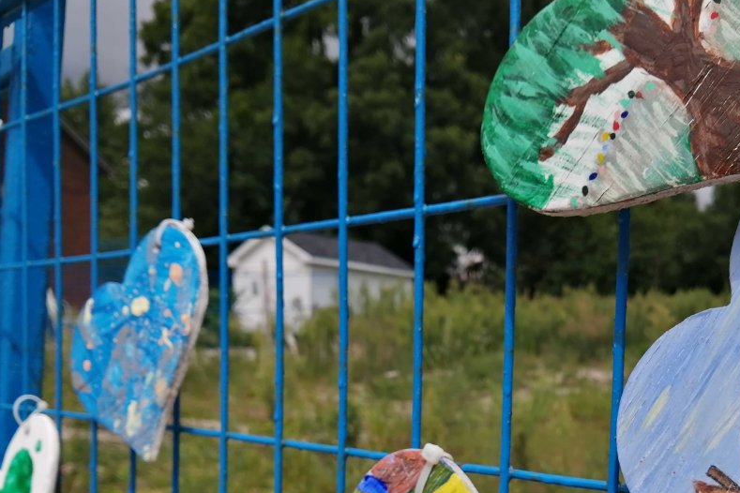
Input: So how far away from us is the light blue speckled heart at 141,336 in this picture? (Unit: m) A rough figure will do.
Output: about 0.93 metres
